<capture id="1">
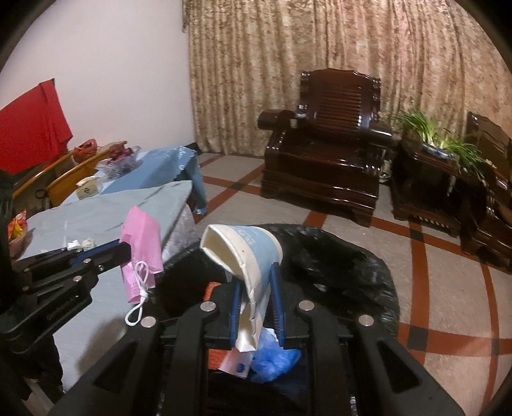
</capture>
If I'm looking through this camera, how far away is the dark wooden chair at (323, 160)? 106.8 centimeters
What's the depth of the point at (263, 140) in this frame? 211.2 centimeters
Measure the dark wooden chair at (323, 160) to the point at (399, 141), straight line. 81.7 centimeters
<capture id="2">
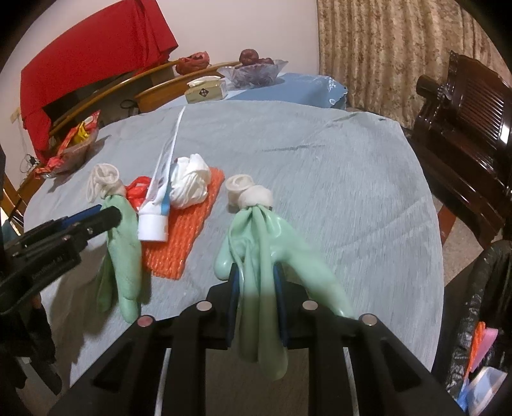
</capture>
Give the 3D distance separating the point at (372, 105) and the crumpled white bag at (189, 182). 220.8 centimeters
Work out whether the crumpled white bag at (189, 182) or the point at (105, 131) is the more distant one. the point at (105, 131)
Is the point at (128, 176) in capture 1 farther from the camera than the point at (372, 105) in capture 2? no
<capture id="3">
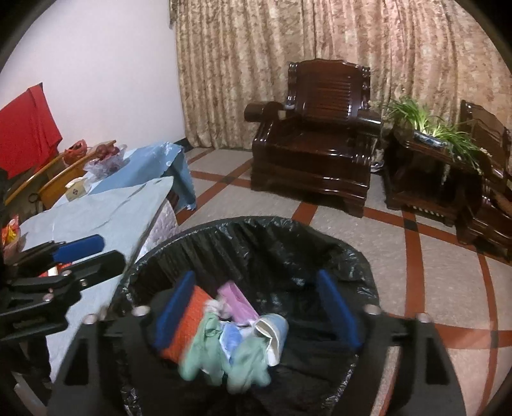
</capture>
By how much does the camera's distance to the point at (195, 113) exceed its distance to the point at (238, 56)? 65.1 centimeters
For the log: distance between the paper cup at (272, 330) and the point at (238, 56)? 229.9 centimeters
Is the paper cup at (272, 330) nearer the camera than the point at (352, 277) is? no
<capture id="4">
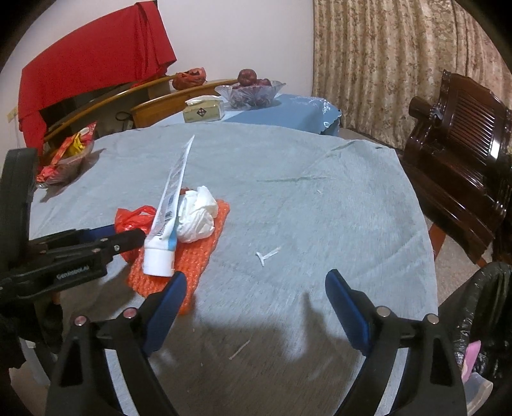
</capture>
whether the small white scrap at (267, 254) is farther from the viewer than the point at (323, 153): no
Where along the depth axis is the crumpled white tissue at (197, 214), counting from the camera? 15.8 centimeters
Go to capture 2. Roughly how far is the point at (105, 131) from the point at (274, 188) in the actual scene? 88.4 centimeters
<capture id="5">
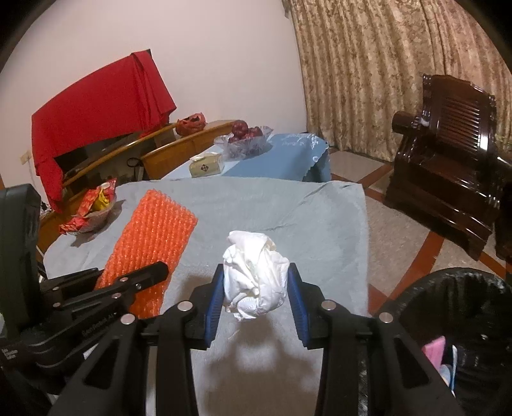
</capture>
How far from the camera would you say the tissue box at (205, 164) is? 67.3 centimeters
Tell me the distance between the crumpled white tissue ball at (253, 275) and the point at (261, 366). 15.8 centimeters
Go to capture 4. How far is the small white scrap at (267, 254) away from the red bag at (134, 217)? 14.1 centimeters
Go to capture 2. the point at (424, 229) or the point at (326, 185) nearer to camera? the point at (424, 229)
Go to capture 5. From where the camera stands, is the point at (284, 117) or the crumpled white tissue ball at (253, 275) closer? the crumpled white tissue ball at (253, 275)
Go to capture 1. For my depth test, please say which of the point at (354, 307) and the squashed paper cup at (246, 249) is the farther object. the point at (354, 307)
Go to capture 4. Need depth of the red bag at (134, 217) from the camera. 17.7 centimeters
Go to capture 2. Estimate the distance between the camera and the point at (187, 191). 15.9 centimeters
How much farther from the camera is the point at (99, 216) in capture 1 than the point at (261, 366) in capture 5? 29.6 centimeters
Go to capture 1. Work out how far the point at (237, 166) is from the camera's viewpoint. 200.9 centimeters
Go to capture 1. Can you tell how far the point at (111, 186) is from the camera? 66.9 centimeters
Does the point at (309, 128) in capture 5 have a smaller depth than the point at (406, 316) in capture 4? no
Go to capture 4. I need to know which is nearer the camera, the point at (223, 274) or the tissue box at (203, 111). the point at (223, 274)
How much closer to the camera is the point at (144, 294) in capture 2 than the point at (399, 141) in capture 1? 103.9 centimeters
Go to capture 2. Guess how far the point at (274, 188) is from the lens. 20.2 centimeters
